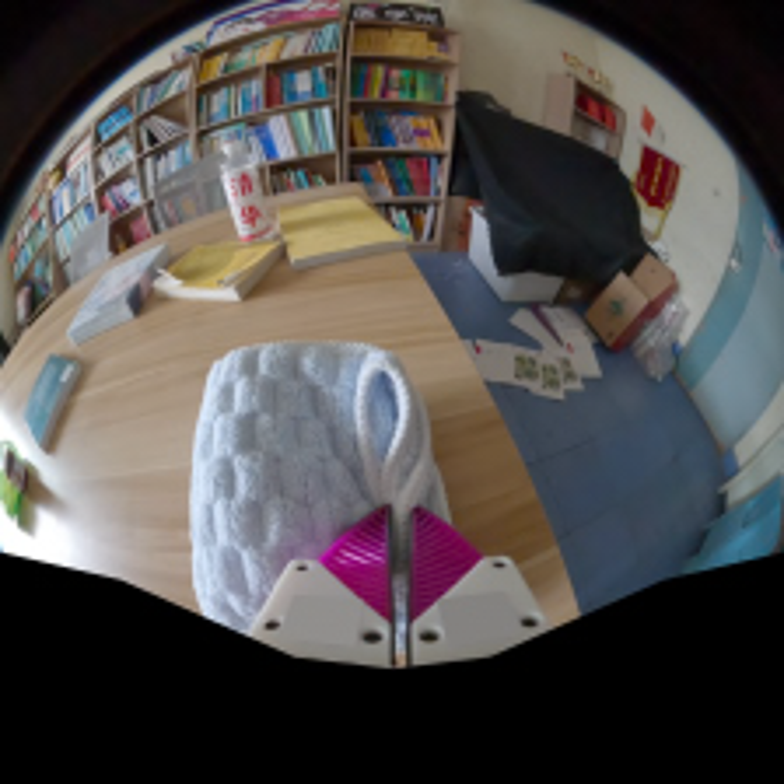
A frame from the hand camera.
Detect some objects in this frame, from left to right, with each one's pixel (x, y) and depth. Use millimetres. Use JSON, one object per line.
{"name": "yellow book", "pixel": [204, 271], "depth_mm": 386}
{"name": "clear plastic bottle", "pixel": [239, 173], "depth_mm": 339}
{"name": "wooden bookshelf", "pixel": [327, 162], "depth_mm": 1357}
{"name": "yellow book", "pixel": [330, 229], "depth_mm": 468}
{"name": "cardboard box", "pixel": [537, 288], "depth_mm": 1486}
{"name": "black cloth", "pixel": [554, 204], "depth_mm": 1202}
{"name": "white paper sheet", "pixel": [575, 344], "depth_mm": 1370}
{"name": "cardboard box", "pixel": [631, 302], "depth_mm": 1173}

